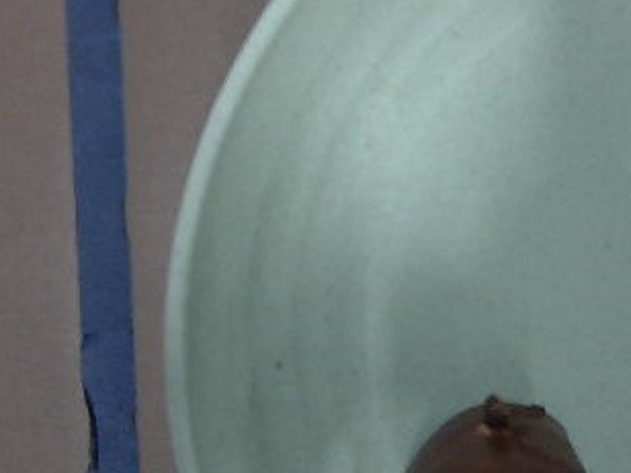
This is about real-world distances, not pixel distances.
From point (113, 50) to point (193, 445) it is 71 millimetres.
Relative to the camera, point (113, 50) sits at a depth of 174 millimetres.
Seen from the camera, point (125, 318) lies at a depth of 182 millimetres.
